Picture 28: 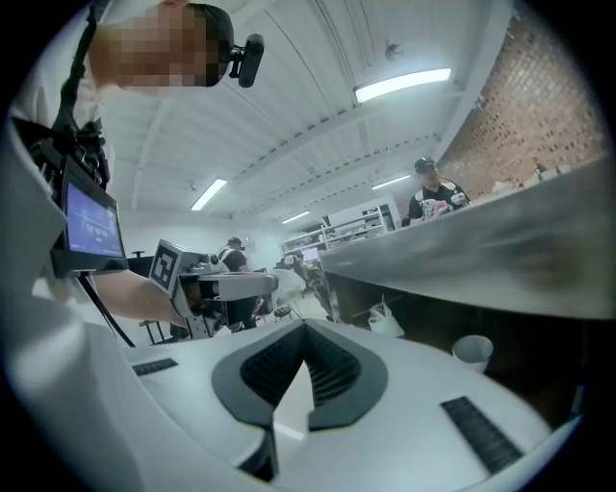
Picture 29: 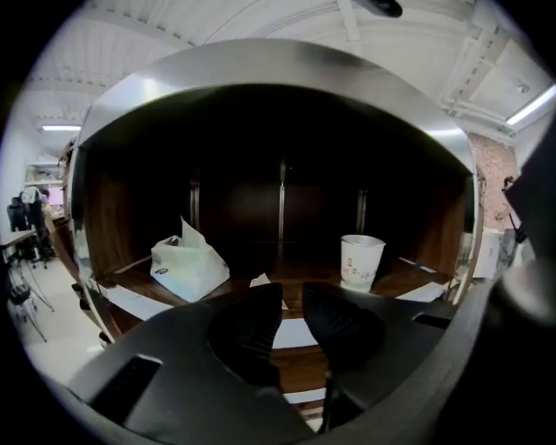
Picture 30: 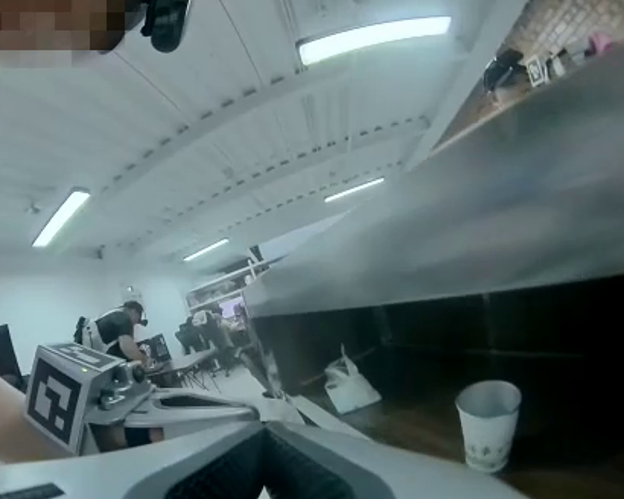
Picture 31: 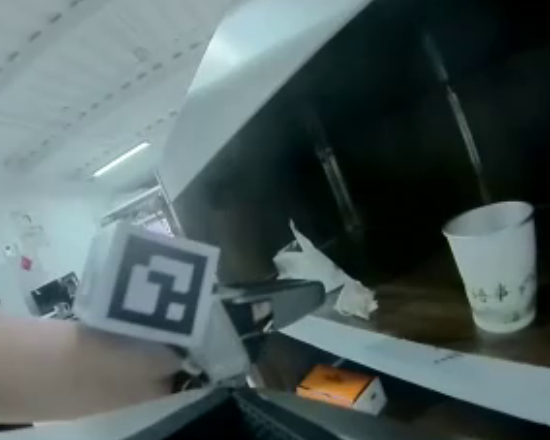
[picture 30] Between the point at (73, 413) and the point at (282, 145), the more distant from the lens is the point at (282, 145).
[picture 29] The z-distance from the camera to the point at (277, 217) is 467 millimeters.
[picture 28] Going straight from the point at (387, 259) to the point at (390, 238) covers 31 millimeters.
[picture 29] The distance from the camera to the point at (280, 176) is 444 millimeters.
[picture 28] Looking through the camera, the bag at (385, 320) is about 373 millimeters away.
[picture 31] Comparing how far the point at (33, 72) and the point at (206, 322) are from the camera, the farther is the point at (33, 72).
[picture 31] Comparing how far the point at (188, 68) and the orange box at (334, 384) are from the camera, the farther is the point at (188, 68).
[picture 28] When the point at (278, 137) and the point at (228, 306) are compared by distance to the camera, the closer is the point at (228, 306).
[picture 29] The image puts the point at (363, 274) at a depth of 182 millimeters.
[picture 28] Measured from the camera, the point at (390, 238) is 164 millimeters away.
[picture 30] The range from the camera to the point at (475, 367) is 408 millimeters.
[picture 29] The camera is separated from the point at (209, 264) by 175 millimeters.
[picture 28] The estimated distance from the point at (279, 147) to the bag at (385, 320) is 2599 millimeters.
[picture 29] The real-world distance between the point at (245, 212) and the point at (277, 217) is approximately 116 millimeters.
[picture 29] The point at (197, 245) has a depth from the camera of 174 millimeters.
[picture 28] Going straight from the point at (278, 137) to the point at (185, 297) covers 2434 millimeters.
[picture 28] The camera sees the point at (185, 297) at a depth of 145 millimeters.
